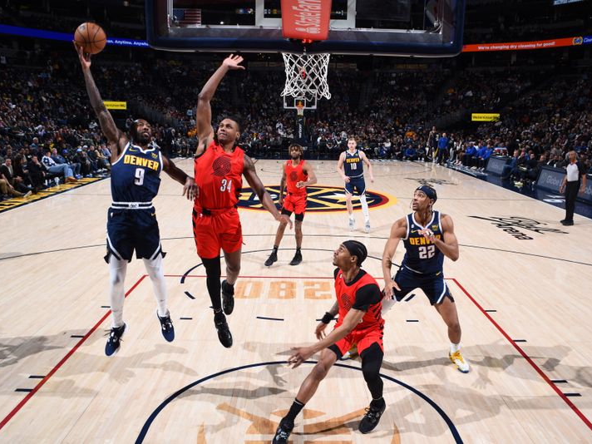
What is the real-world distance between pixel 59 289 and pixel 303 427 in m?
4.37

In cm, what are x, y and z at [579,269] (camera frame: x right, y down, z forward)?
(452, 76, 773)

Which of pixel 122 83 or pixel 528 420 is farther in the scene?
pixel 122 83

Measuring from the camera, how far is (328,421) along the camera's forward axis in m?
3.79

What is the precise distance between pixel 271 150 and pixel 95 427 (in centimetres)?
2351

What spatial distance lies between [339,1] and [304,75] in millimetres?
5212

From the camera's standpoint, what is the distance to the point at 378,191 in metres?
15.2

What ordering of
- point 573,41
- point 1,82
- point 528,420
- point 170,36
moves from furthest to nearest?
point 573,41 → point 1,82 → point 170,36 → point 528,420

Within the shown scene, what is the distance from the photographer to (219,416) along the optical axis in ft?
12.6

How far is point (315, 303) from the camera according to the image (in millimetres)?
6239

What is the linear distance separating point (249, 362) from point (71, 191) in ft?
38.1

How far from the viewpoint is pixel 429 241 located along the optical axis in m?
4.41

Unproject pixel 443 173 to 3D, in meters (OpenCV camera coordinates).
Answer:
(6.17, -2.04, 20.42)

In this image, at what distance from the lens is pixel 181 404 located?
4.01 metres

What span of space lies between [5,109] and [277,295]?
1971 centimetres

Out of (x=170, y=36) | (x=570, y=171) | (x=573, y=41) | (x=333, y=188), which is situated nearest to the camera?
(x=170, y=36)

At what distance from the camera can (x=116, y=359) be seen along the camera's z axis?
475 cm

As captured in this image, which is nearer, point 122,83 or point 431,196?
point 431,196

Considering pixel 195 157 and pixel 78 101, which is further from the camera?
pixel 78 101

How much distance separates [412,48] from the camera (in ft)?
27.4

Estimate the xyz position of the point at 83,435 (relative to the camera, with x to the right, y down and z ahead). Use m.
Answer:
(-1.55, 1.56, 3.60)

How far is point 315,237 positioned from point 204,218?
545 centimetres

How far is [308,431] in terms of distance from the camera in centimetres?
366
